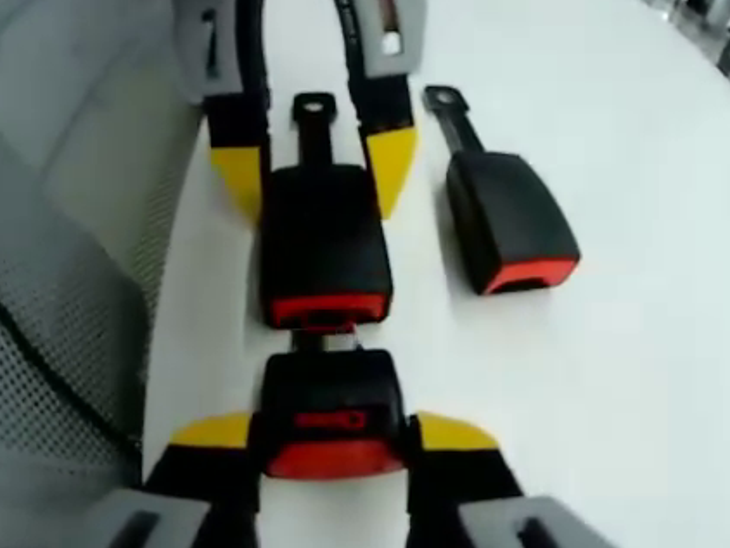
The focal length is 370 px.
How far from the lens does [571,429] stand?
141 millimetres

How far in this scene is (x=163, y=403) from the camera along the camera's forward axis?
0.132 meters

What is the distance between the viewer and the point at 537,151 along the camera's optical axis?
218 mm

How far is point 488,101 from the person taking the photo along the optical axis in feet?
0.785

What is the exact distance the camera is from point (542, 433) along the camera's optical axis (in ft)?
0.459

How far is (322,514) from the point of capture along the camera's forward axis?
0.120m

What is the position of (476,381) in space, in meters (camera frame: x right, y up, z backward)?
(0.049, -0.046, -0.149)

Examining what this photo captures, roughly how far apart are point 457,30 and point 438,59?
0.258ft

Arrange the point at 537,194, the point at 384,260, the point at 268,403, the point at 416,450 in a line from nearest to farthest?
the point at 416,450
the point at 268,403
the point at 384,260
the point at 537,194

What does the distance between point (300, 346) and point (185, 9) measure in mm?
135

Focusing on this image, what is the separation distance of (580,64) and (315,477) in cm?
43.1

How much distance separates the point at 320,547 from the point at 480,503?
0.088 m

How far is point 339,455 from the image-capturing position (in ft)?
0.356

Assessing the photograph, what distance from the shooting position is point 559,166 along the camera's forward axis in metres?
0.214

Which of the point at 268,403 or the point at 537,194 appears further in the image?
the point at 537,194

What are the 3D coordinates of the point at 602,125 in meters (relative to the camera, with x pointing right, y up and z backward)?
(0.209, 0.122, -0.248)

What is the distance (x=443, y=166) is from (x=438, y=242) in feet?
0.173

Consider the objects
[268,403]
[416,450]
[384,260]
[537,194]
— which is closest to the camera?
[416,450]

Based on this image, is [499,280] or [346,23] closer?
[346,23]

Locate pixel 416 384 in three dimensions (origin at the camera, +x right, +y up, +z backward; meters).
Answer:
(0.022, -0.046, -0.147)

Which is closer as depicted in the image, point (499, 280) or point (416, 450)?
point (416, 450)

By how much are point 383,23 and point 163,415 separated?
0.177 meters

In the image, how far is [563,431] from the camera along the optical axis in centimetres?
14.0
